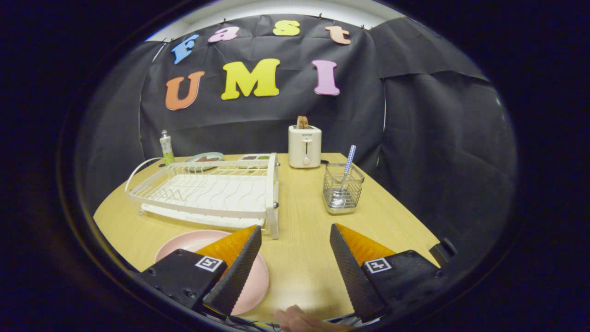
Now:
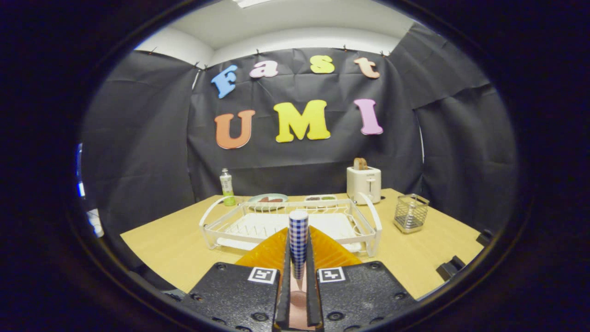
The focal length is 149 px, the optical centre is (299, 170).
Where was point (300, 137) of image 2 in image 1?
[246, 94]
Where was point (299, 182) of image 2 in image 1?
[240, 142]
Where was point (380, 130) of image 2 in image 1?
[336, 91]
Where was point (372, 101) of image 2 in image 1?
[333, 63]
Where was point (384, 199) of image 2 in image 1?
[324, 164]
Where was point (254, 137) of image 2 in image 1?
[200, 96]
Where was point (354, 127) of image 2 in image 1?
[307, 86]
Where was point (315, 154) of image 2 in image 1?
[260, 111]
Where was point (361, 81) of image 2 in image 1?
[326, 45]
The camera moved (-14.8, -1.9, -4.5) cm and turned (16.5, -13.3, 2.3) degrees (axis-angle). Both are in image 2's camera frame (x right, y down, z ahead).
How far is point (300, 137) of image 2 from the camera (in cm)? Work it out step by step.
Match in image 1: (246, 94)
Lens distortion: too large to triangulate
Estimated depth ≈ 90.8 cm
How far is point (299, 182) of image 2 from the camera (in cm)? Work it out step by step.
Match in image 1: (240, 142)
Lens distortion: too large to triangulate
Estimated depth ≈ 91.9 cm
